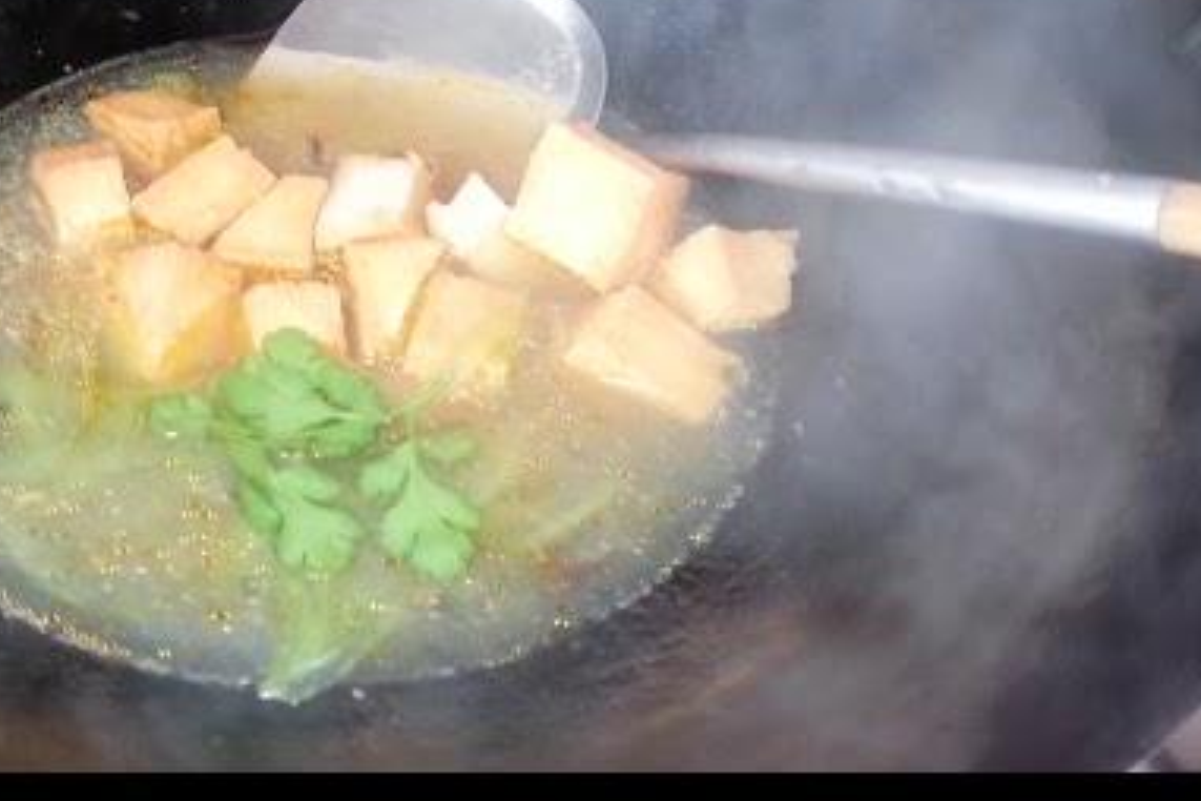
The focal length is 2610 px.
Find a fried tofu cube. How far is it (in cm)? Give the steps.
Position in the image: (597, 206)
Endpoints: (524, 175), (669, 238)
Apparent size = sqrt((669 - 524)^2 + (238 - 175)^2) = 158 px
Real size: about 3.1 cm
Depth = focal length * real size / apparent size = 2610 * 3.1 / 158 = 51.2 cm
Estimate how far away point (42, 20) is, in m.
0.58
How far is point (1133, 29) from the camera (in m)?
0.48
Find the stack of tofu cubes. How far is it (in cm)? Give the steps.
Position in the image: (405, 260)
Endpoints: (39, 209), (783, 304)
Apparent size = sqrt((783 - 39)^2 + (304 - 209)^2) = 750 px
Real size: about 15.0 cm
Depth = focal length * real size / apparent size = 2610 * 15.0 / 750 = 52.2 cm
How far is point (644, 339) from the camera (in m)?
0.51
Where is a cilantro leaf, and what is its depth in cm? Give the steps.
Position in the image: (329, 430)
Endpoints: (165, 395), (474, 547)
Apparent size = sqrt((474 - 165)^2 + (547 - 395)^2) = 344 px
Real size: about 6.5 cm
Depth = focal length * real size / apparent size = 2610 * 6.5 / 344 = 49.3 cm
